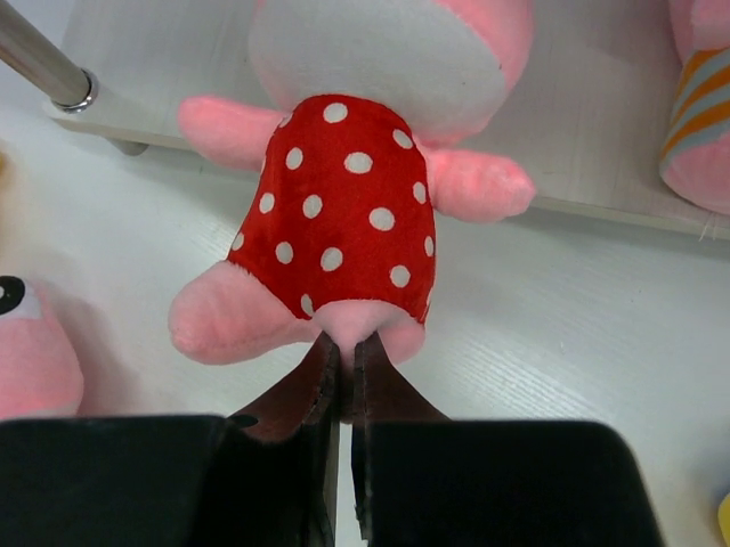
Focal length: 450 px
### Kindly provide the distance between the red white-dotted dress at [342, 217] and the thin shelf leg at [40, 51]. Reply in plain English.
Straight-line distance, the red white-dotted dress at [342, 217] to the thin shelf leg at [40, 51]: 22.0 cm.

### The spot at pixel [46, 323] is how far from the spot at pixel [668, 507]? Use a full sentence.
As the crow flies, the spot at pixel [668, 507] to the spot at pixel [46, 323] is 39.6 cm.

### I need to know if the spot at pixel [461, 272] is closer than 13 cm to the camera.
No

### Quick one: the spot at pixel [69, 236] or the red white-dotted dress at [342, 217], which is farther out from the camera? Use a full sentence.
In this photo, of the red white-dotted dress at [342, 217] and the spot at pixel [69, 236], the more distant one is the spot at pixel [69, 236].

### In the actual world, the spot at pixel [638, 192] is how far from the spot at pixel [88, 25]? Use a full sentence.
In the real scene, the spot at pixel [638, 192] and the spot at pixel [88, 25] are separated by 34.3 cm, point to point.

